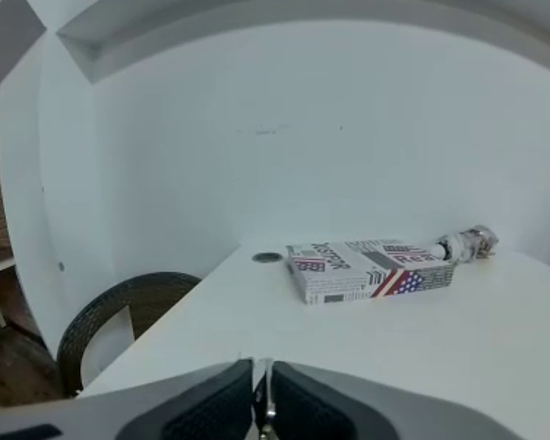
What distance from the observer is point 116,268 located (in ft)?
2.157

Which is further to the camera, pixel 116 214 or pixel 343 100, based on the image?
pixel 116 214

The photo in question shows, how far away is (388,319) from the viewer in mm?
241

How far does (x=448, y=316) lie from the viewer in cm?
23.3

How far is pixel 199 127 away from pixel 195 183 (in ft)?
0.482

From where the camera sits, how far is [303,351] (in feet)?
0.639

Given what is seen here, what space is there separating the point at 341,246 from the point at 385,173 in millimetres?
224

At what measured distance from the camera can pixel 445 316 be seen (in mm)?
233

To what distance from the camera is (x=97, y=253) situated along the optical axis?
0.602m

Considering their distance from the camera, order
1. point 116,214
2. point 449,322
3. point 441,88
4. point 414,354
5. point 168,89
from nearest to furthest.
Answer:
point 414,354 < point 449,322 < point 441,88 < point 168,89 < point 116,214

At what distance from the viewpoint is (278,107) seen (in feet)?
1.695

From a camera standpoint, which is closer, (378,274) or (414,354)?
(414,354)

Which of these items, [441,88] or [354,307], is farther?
[441,88]

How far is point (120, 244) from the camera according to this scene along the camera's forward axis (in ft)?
2.102

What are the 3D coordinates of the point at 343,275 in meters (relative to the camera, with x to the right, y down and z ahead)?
(0.095, 0.075, 0.293)

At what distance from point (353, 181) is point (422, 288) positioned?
0.291m

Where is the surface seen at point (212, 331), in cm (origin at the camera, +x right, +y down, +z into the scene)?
(-7.2, 12.8, 22.8)

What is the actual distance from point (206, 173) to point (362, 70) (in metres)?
0.458

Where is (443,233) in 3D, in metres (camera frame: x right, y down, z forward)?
(0.431, 0.021, 0.495)

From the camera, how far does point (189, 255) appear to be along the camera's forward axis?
60.6 centimetres

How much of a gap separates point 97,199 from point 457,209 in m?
1.059

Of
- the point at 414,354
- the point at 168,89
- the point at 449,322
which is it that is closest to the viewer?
the point at 414,354

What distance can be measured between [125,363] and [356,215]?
52.3cm
